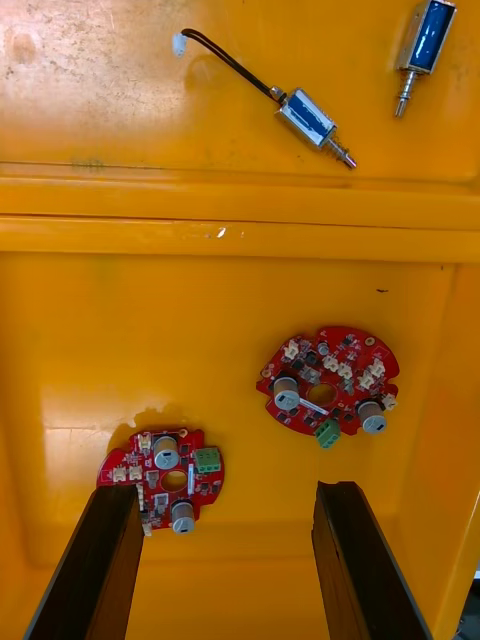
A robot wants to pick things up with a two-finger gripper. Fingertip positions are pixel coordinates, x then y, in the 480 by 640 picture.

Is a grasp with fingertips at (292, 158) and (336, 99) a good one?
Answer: Yes

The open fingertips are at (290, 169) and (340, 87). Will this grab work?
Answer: Yes

